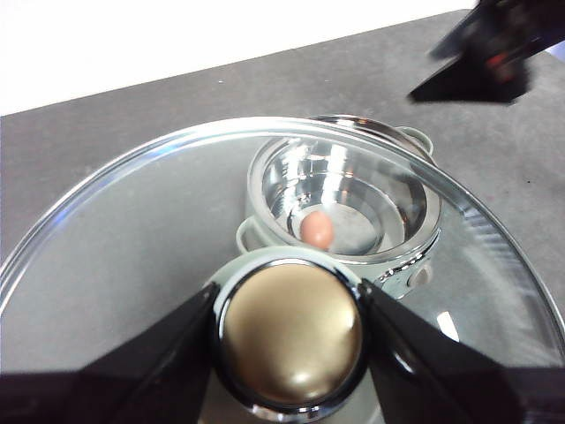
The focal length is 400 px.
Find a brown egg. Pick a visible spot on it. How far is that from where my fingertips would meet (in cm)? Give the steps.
Where the fingertips would meet: at (288, 293), depth ~ 13.3 cm
Brown egg: at (316, 227), depth ~ 46.2 cm
Ahead = object depth - fingertip depth = 46.2 - 13.3 = 32.9 cm
Right of the fingertips ~ 3.2 cm
Down from the fingertips ~ -1.0 cm
Distance = sqrt(ahead**2 + right**2 + down**2) = sqrt(32.9**2 + 3.2**2 + (-1.0)**2) = 33.1 cm
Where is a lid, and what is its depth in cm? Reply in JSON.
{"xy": [138, 236], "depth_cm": 54.7}
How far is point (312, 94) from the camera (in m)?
0.80
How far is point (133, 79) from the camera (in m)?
0.77
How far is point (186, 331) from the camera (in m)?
0.10
